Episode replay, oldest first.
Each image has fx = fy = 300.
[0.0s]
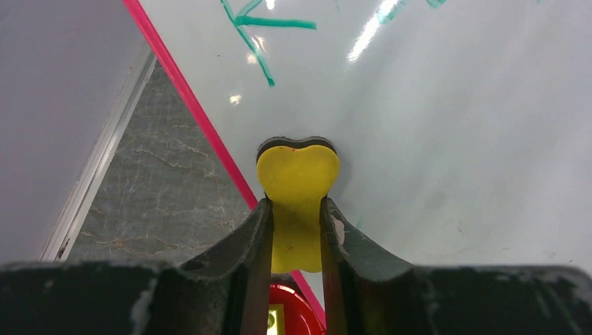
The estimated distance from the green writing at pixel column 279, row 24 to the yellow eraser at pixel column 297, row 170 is 62mm.
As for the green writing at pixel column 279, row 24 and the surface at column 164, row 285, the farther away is the green writing at pixel column 279, row 24.
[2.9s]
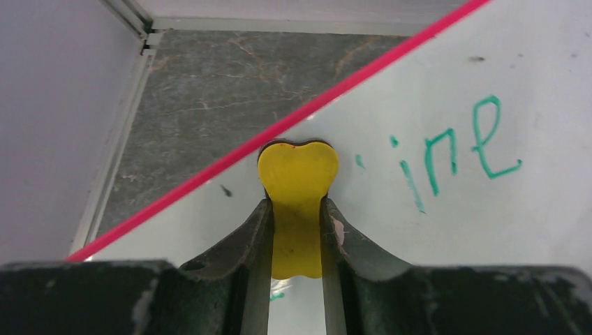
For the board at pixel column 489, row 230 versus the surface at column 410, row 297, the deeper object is the board at pixel column 489, row 230.
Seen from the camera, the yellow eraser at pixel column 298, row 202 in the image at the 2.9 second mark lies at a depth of 140mm.
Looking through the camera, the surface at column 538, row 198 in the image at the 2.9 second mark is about 187mm away.
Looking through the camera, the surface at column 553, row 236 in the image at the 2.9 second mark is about 197mm away.
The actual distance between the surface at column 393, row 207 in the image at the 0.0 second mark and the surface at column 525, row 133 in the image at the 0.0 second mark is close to 79mm.
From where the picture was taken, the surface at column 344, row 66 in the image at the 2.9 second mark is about 385mm away.
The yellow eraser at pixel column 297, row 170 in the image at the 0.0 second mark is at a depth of 135mm.
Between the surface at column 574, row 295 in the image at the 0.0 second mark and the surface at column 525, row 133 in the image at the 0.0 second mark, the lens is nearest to the surface at column 574, row 295 in the image at the 0.0 second mark.
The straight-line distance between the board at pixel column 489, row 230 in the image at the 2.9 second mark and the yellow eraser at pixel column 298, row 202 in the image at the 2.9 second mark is 130mm.
